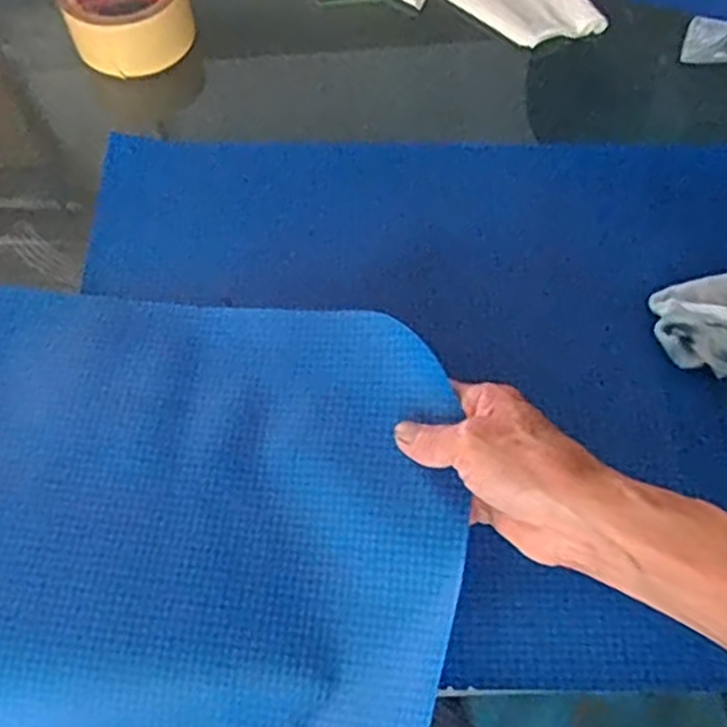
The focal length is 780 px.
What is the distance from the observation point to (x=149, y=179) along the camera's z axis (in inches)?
20.67

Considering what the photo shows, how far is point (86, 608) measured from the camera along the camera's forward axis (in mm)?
462

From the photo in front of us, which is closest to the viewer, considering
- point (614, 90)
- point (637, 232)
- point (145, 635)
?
point (145, 635)

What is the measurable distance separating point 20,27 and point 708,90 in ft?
1.95

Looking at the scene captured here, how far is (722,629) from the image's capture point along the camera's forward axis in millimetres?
354

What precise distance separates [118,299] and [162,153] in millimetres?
113

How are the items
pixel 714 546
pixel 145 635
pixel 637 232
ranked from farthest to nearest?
1. pixel 637 232
2. pixel 145 635
3. pixel 714 546

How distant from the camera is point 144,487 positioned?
480 millimetres

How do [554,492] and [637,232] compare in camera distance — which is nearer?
[554,492]

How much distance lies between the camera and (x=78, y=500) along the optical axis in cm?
47.8

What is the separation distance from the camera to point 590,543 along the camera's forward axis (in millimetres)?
359

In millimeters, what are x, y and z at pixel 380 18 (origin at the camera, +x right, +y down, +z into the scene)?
(13, -276, 618)

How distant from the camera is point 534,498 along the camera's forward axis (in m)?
0.36

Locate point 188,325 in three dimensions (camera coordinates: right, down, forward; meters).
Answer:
(-0.111, -0.024, 0.492)

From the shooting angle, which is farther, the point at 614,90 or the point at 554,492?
the point at 614,90

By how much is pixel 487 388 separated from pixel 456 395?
17mm

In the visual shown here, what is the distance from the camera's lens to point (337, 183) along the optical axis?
1.817ft

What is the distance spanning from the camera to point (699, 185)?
1.729 ft

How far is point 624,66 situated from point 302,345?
0.34m

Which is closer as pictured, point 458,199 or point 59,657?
point 59,657

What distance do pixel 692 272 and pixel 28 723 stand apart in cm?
49.6

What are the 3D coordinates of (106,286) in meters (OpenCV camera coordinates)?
(-0.165, -0.050, 0.496)

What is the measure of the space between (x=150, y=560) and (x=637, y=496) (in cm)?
28.3
